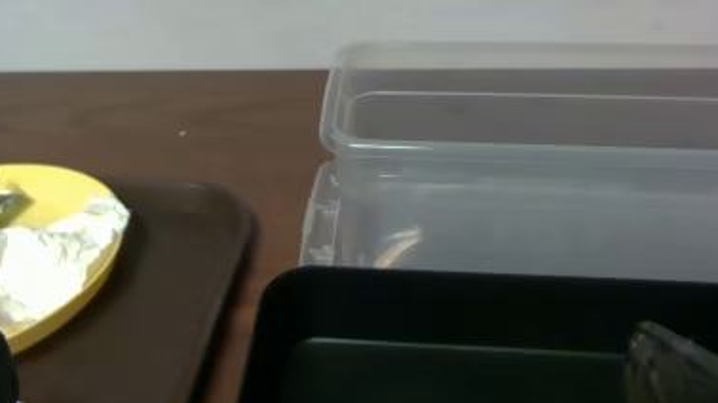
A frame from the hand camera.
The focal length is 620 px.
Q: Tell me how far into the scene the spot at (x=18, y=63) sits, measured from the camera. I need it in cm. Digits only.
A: 59.9
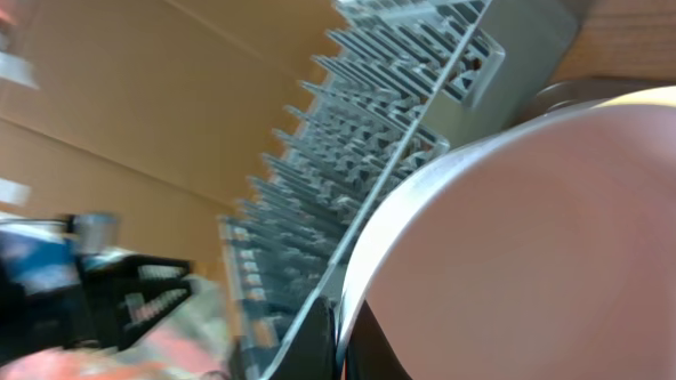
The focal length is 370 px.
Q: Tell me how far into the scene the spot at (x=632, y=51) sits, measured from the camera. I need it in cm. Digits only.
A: 29.9
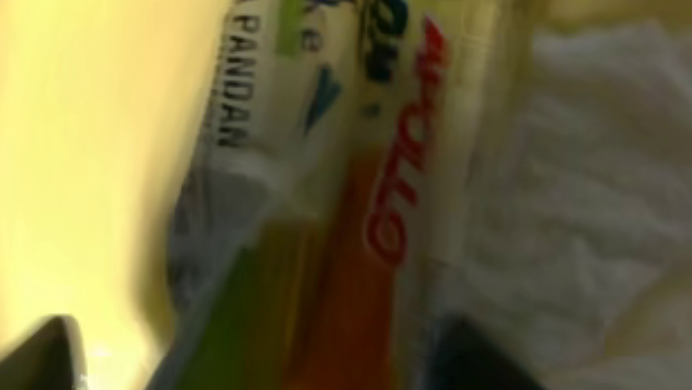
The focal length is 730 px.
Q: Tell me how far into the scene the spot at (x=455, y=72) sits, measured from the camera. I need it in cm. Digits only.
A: 8.9
